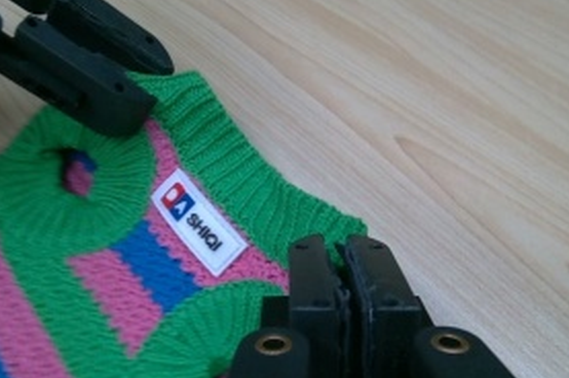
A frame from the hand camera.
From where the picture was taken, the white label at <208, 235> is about 13.2 cm away.
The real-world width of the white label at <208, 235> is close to 1.3 cm.
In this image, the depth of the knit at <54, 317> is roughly 12.4 cm.
